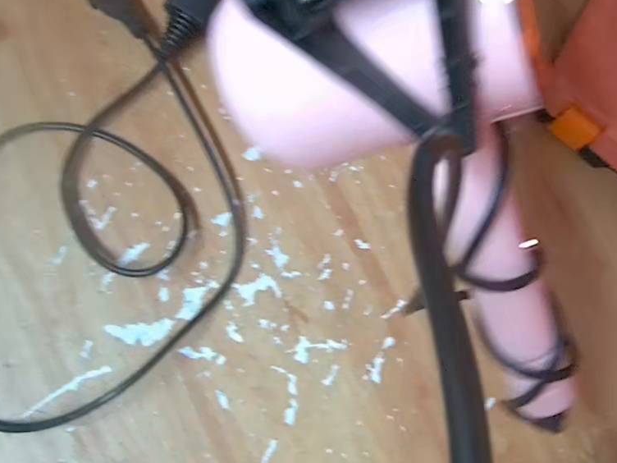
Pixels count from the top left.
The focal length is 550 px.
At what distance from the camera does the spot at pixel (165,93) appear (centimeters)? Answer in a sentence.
The distance between the lens and the spot at pixel (165,93) is 44.4 centimeters.
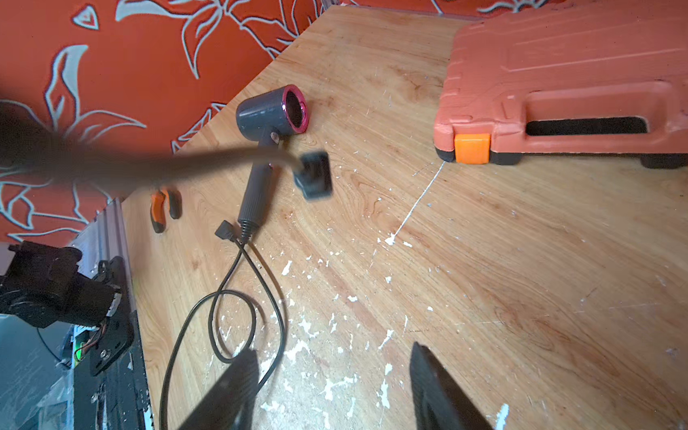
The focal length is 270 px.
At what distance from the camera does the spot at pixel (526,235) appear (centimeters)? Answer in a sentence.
The distance between the lens and the spot at pixel (526,235) is 27.3 centimeters.
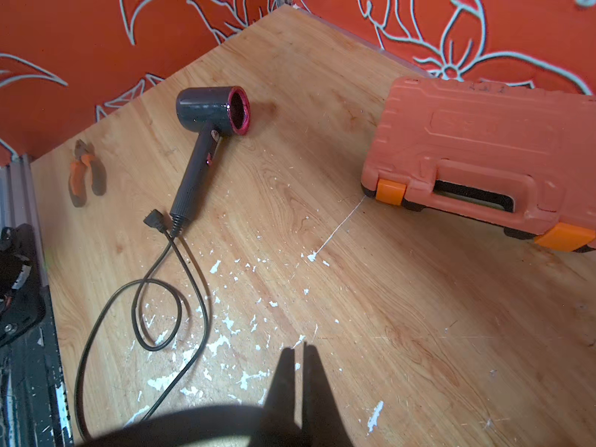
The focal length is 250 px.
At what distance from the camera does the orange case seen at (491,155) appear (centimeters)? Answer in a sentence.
The distance between the lens and the orange case seen at (491,155) is 29.9 centimeters.
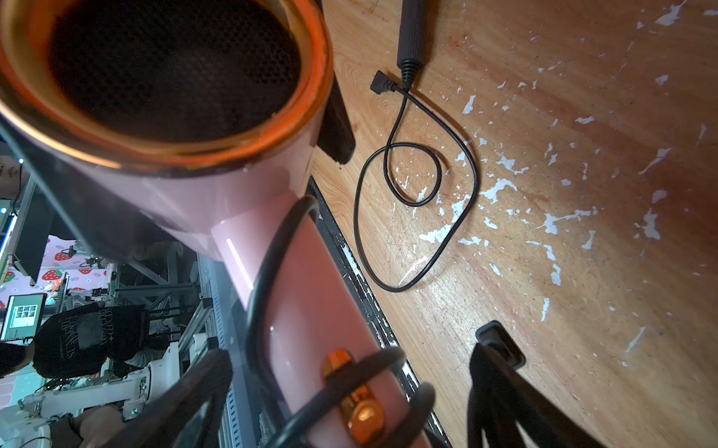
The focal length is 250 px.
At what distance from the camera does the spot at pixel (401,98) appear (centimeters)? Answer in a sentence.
The distance between the lens and the spot at pixel (401,98) is 34.6 centimeters.
